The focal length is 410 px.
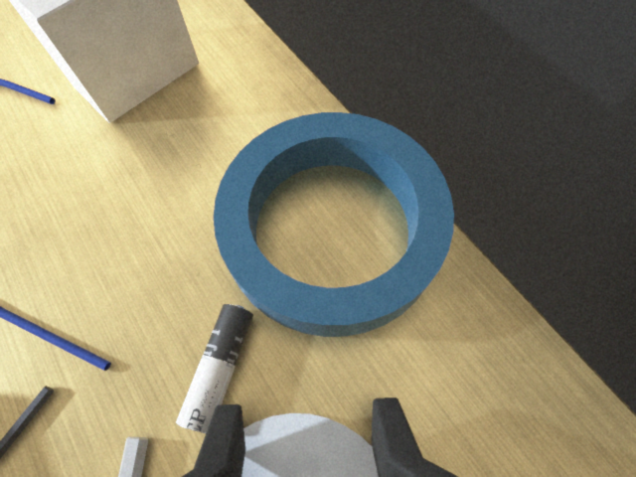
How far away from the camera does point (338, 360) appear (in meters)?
0.18

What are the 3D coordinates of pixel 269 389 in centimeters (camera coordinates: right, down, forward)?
(-2.1, 6.4, 17.5)

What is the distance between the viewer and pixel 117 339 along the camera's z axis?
0.18m

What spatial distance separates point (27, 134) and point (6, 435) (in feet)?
0.52

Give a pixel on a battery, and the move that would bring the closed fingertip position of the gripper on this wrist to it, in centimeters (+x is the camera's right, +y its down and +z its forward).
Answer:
(216,368), offset (-3.7, -1.9, 0.9)

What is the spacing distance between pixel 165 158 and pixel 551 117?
443mm

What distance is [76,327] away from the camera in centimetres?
18.7

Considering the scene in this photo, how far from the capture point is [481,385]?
0.571 feet

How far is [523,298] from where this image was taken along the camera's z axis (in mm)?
189

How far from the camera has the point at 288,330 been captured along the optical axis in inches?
7.27

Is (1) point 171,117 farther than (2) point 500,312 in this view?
Yes

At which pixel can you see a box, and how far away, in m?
(113, 47), 0.206 m

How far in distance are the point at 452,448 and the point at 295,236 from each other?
114mm

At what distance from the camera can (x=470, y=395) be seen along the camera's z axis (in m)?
0.17

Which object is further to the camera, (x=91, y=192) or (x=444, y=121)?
(x=444, y=121)

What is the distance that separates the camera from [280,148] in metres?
0.20

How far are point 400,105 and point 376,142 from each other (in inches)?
22.11

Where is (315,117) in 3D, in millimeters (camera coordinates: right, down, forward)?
(-1, -60, 204)

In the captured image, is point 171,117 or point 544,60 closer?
point 171,117
